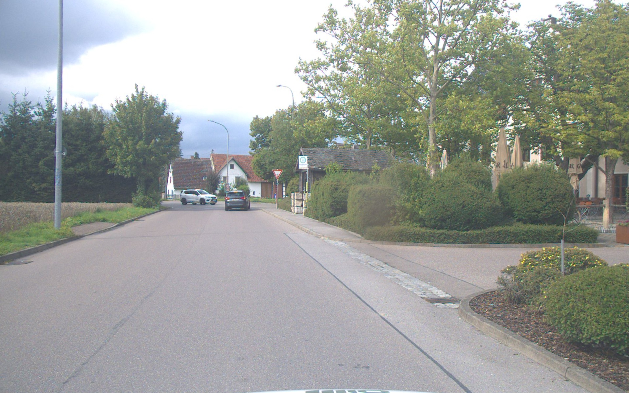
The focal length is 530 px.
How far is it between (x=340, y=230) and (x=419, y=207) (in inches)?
182

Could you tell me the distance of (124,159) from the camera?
1625 inches

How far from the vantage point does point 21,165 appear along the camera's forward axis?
4274 centimetres

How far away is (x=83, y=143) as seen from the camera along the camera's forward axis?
45.1 m

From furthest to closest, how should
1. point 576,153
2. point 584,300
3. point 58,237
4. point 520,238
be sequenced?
point 576,153, point 58,237, point 520,238, point 584,300

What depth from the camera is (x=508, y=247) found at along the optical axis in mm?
14746

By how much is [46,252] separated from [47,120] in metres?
34.7

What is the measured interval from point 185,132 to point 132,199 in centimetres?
728

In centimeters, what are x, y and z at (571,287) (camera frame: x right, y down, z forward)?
(231, 82, 483)

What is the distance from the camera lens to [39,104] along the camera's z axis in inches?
1751

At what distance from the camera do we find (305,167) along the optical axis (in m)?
28.7

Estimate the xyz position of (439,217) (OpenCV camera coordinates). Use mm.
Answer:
(3455, 677, 15250)

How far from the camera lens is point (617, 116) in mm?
18756

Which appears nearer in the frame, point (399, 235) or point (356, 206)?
point (399, 235)

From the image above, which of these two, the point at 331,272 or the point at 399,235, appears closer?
the point at 331,272

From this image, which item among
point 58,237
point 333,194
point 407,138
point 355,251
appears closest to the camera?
point 355,251

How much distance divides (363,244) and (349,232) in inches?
119

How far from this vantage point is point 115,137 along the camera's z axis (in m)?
43.3

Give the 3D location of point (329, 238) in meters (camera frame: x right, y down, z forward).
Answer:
(0.32, 1.44, 17.55)

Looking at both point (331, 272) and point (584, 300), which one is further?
point (331, 272)

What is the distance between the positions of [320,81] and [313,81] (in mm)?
901

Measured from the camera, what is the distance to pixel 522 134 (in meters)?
34.6

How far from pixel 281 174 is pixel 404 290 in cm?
3367
